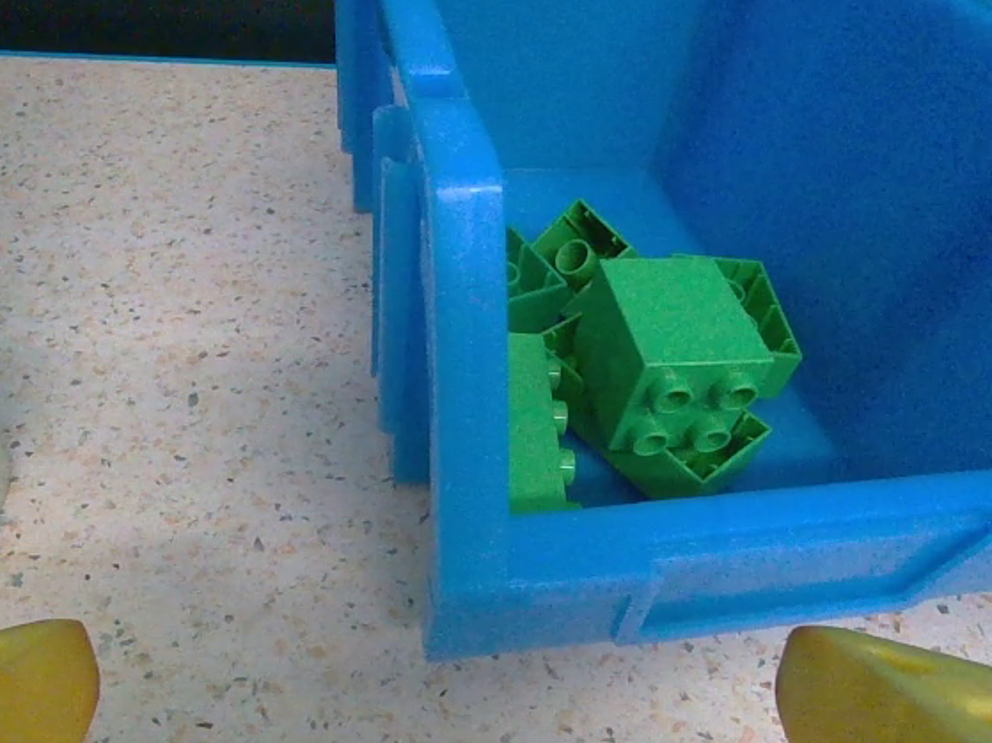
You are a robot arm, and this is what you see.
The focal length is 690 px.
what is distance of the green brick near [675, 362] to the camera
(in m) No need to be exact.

The camera is 0.15m from the green brick near [675, 362].

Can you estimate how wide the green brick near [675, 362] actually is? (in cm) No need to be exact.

My estimate is 5cm.

